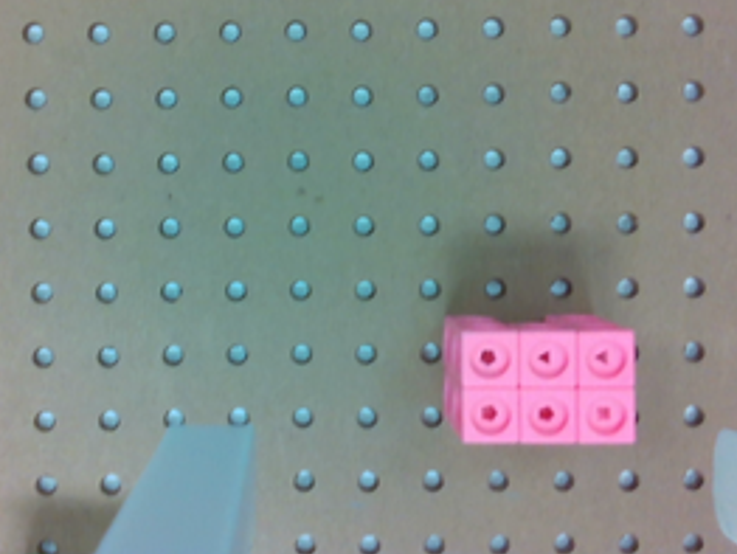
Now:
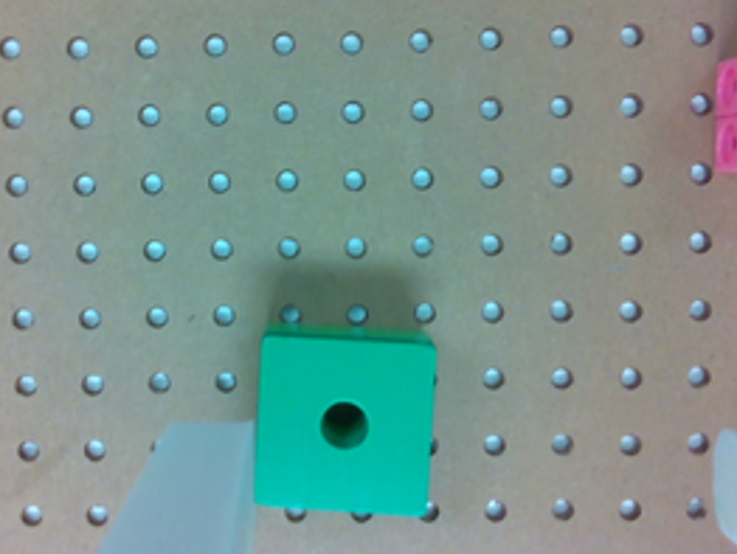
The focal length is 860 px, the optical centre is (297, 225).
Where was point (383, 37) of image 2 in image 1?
[136, 288]
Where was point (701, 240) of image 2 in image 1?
[436, 477]
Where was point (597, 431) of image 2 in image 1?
out of view
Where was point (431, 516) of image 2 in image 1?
out of view
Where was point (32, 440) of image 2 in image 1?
out of view
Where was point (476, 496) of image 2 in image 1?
out of view
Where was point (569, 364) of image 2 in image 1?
out of view
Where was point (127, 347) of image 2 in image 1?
out of view
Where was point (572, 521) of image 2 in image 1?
out of view
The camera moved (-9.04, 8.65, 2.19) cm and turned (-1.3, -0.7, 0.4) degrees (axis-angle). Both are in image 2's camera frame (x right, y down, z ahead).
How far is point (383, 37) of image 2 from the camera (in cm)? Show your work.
In image 1: (136, 288)
Lens distortion: small
With the camera's turn undone = (136, 288) rotated by (1.3, 0.7, -0.4) degrees = (147, 269)
Disparity in x = 147 - 383 = -236 px
Pixels from centre = 147 - 297 = -150 px
Depth = (focal length * move right - pixels from centre * move ahead) / disparity = (860 * (-9.04) - (-150) * 2.19) / (-236) = (-7774.4 - (-328.5)) / (-236) = -7445.9 / (-236) = 31.6 cm
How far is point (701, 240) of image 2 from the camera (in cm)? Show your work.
In image 1: (436, 477)
Lens distortion: small
With the camera's turn undone = (436, 477) rotated by (1.3, 0.7, -0.4) degrees = (448, 455)
Disparity in x = 448 - 701 = -253 px
Pixels from centre = 448 - 297 = 151 px
Depth = (focal length * move right - pixels from centre * move ahead) / disparity = (860 * (-9.04) - 151 * 2.19) / (-253) = (-7774.4 - 330.69) / (-253) = -8105.09 / (-253) = 32.0 cm
